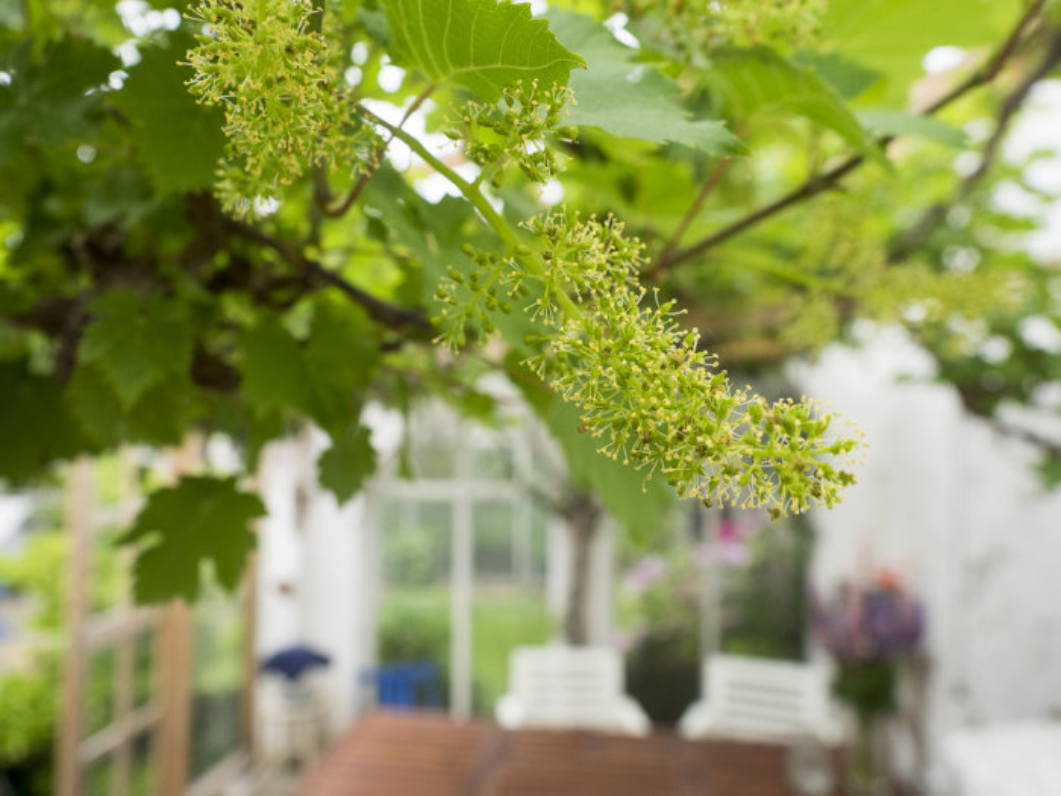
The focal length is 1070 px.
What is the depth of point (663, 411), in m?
0.65
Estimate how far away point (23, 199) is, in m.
0.78
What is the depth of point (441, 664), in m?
3.02
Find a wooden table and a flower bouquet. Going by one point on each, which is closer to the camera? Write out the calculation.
Wooden table: pixel (532, 763), depth ≈ 185.7 cm
Flower bouquet: pixel (869, 660), depth ≈ 209.8 cm
Compare the depths: 185.7 < 209.8
Closer: wooden table
